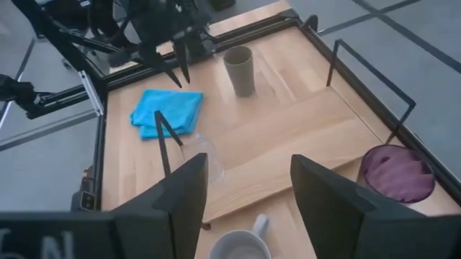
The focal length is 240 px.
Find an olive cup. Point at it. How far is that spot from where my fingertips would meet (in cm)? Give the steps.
Where the fingertips would meet: pixel (252, 169), depth ≈ 10.9 cm
Olive cup: pixel (240, 70), depth ≈ 59.0 cm
Forward = object depth - fingertip depth = 59.0 - 10.9 = 48.1 cm
Right of the fingertips ≈ 1.6 cm
Down from the fingertips ≈ -17.0 cm
Total distance = sqrt(forward^2 + right^2 + down^2) = sqrt(48.1^2 + 1.6^2 + (-17.0)^2) = 51.0 cm
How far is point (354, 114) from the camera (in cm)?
52.8
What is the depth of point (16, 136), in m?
2.061
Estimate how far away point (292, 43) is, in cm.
77.7
